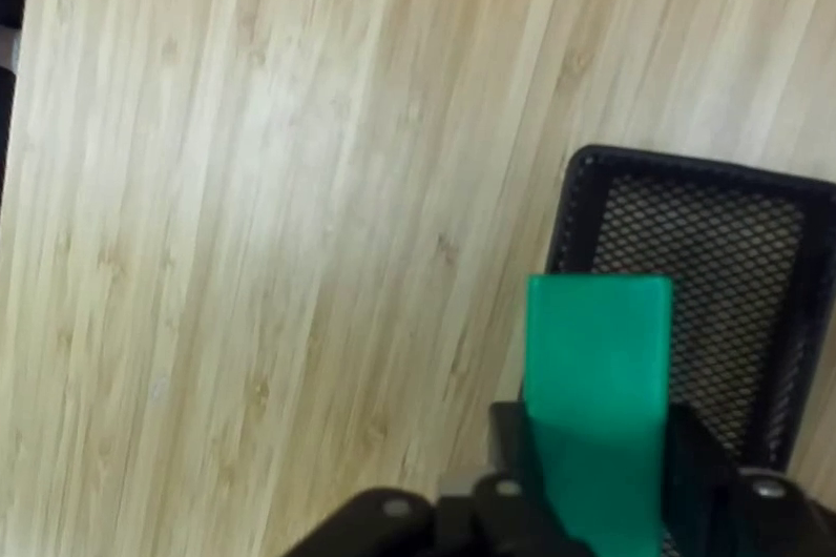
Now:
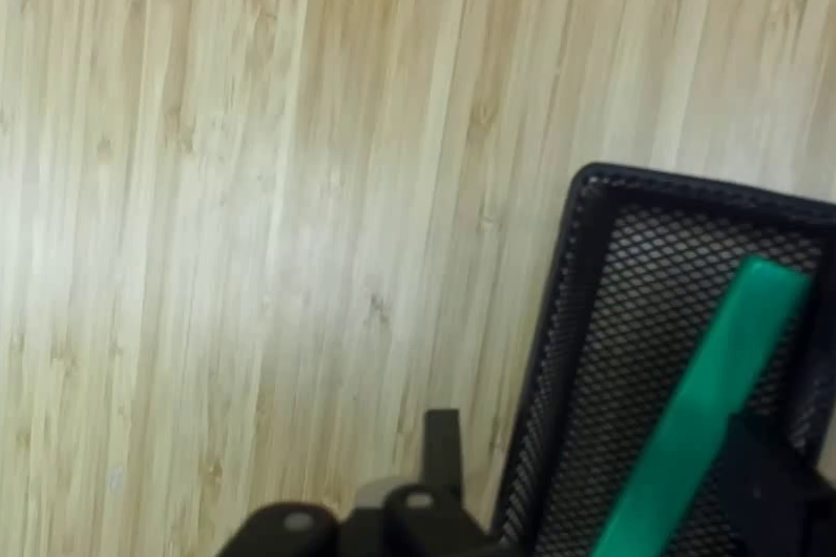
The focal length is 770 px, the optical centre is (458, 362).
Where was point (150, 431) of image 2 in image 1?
[198, 345]
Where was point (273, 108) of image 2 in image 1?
[355, 31]
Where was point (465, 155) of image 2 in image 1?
[552, 103]
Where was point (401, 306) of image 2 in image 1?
[468, 249]
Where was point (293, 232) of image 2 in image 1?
[364, 162]
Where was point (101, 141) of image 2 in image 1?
[167, 43]
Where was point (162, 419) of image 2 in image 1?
[211, 335]
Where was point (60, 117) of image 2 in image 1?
[124, 12]
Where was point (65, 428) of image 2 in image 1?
[109, 332]
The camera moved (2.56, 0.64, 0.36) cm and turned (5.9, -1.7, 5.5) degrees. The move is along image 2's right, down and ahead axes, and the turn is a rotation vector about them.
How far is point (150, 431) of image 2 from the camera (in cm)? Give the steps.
Match in image 1: (198, 345)
Lens distortion: small
Corrected for the turn = (198, 345) rotated by (-5.9, 1.7, -5.5) degrees = (225, 448)
Shift in x = 225 - 150 = 75 px
Pixels from centre = 225 - 458 = -233 px
Depth = (focal length * move right - pixels from centre * move ahead) / shift = (770 * 2.56 - (-233) * 0.36) / 75 = (1971.2 - (-83.88)) / 75 = 2055.08 / 75 = 27.4 cm
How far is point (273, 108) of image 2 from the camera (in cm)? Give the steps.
Match in image 1: (355, 31)
Lens distortion: small
Corrected for the turn = (355, 31) rotated by (-5.9, 1.7, -5.5) degrees = (355, 132)
Shift in x = 355 - 273 = 82 px
Pixels from centre = 355 - 458 = -103 px
Depth = (focal length * move right - pixels from centre * move ahead) / shift = (770 * 2.56 - (-103) * 0.36) / 82 = (1971.2 - (-37.08)) / 82 = 2008.28 / 82 = 24.5 cm
